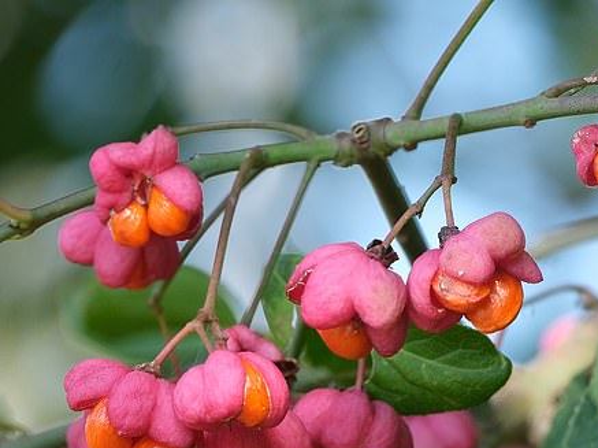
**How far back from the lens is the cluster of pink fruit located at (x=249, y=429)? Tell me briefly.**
Close to 21.4 cm.

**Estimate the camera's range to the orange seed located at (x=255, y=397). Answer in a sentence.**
I'd say 20.7 cm.

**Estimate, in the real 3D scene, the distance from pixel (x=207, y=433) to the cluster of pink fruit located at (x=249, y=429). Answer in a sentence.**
It comes to 0.5 cm.

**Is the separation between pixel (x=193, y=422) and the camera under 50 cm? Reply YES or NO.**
YES

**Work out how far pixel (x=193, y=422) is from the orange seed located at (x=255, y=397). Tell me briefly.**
Best guess: 0.7 cm.

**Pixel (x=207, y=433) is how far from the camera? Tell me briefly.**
Approximately 21.5 cm.

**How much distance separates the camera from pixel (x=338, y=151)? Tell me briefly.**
Roughly 23.1 cm from the viewpoint.

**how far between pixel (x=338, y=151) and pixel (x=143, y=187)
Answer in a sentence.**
They're about 2.5 cm apart.

